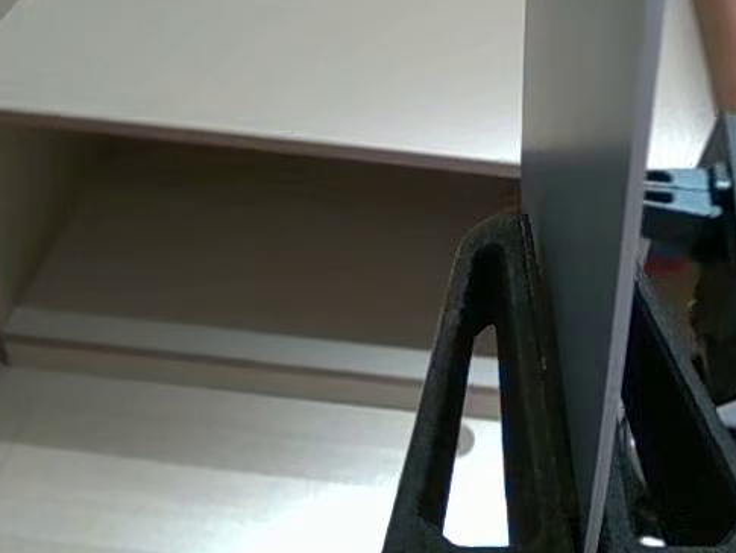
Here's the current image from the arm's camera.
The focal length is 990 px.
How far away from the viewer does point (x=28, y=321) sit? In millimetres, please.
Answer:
1349 mm.
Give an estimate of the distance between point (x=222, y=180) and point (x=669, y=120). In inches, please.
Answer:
29.4 in.
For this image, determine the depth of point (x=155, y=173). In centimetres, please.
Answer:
156.9 cm.
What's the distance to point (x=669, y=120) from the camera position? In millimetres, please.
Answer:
1078 mm.
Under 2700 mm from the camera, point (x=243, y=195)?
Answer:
Yes.
